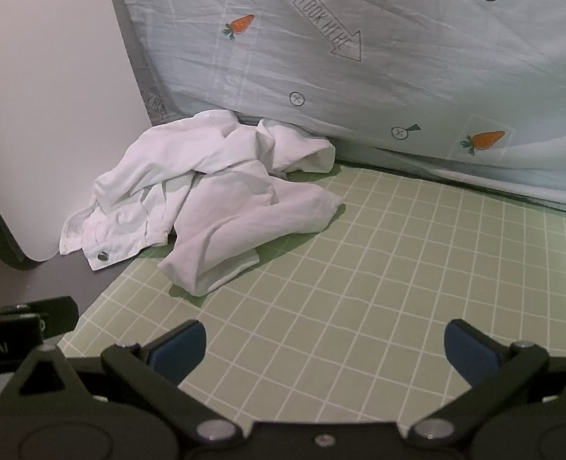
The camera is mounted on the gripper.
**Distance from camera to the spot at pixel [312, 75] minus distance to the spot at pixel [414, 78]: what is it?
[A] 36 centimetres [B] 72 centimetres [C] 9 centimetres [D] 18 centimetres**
C

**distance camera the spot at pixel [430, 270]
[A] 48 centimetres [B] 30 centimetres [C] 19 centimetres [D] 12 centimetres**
A

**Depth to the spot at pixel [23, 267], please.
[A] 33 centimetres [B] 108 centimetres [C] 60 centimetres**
C

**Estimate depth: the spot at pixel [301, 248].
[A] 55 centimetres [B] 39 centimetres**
A

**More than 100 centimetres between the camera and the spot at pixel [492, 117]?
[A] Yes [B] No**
B

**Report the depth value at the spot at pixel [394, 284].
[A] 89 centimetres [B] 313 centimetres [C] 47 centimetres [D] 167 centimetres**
C

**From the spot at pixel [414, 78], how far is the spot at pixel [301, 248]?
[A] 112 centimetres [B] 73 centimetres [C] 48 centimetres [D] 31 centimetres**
D

